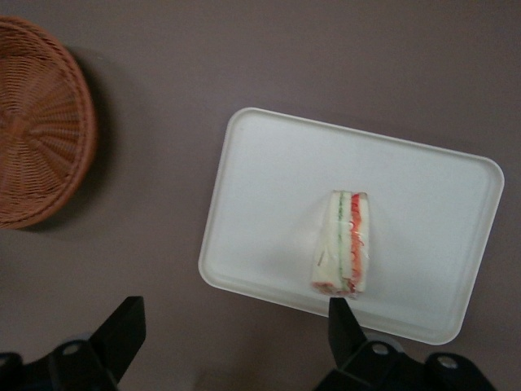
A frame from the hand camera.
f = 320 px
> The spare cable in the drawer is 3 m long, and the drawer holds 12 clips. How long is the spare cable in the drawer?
3 m
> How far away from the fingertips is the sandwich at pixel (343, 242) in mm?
My estimate: 249 mm.
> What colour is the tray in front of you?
The tray is white.
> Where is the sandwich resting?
The sandwich is on the tray.
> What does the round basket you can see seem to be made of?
Woven wicker
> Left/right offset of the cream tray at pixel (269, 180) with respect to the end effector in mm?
About 23 mm to the right, I think.
